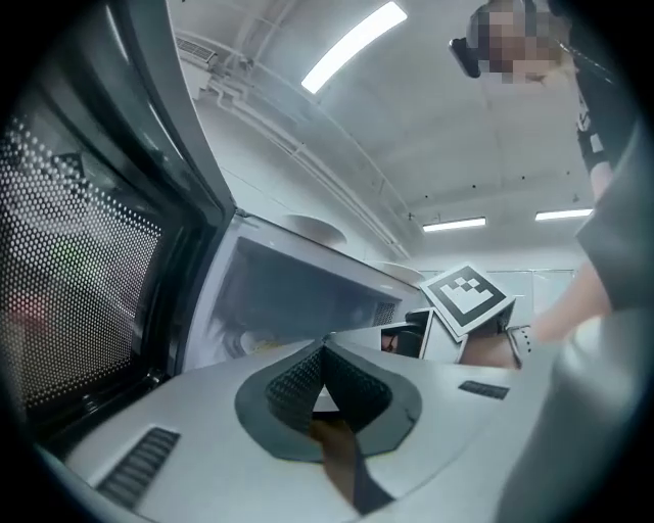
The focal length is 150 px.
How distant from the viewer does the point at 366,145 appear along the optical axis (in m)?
2.350

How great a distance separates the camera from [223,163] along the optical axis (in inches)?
65.10

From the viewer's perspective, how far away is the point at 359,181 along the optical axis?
274.5 centimetres

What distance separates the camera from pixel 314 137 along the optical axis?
2.125 meters

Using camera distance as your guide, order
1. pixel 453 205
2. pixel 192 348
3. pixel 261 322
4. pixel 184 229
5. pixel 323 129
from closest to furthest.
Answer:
pixel 184 229 → pixel 192 348 → pixel 261 322 → pixel 323 129 → pixel 453 205

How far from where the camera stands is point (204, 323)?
0.143m

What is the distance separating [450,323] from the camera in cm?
9.3

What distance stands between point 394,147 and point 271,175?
7.054ft

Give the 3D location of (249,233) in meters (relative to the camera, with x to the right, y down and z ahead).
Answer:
(-0.091, -0.032, 0.172)

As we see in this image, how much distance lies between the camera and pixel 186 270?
0.107 meters

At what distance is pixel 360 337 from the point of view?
133 millimetres

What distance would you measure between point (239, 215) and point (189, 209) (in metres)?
0.079

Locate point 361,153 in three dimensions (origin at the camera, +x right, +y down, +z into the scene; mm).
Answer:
(592, -1796, 2269)

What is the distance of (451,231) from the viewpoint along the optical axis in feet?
10.498

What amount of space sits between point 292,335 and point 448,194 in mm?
3875

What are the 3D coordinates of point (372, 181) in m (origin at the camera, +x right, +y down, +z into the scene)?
(0.910, -1.547, 2.770)

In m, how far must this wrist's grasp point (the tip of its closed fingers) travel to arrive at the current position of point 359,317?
0.258

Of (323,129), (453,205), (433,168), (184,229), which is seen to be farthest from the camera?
(453,205)

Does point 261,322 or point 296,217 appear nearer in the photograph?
point 296,217

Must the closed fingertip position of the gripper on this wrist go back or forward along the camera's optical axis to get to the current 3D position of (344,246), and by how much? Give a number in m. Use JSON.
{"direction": "forward", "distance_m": 0.104}

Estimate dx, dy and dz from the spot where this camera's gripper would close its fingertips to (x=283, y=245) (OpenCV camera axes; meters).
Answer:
(-0.061, -0.071, 0.077)

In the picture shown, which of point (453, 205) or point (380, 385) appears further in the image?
point (453, 205)

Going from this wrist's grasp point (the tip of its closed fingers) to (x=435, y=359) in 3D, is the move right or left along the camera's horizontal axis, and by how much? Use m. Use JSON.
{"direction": "right", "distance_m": 0.068}

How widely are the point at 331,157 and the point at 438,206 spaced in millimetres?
2671

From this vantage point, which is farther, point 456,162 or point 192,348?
point 456,162

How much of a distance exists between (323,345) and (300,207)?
2535 mm

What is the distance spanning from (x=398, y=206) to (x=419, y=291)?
11.033 feet
